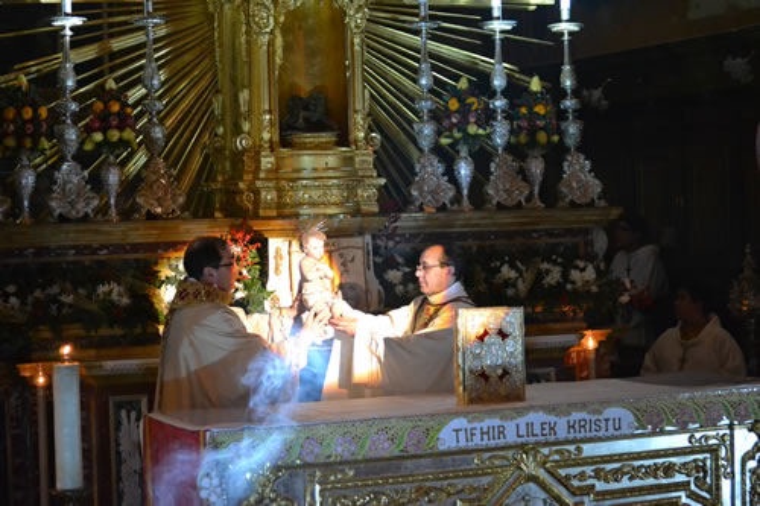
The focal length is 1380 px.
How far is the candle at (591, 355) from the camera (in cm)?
907.0
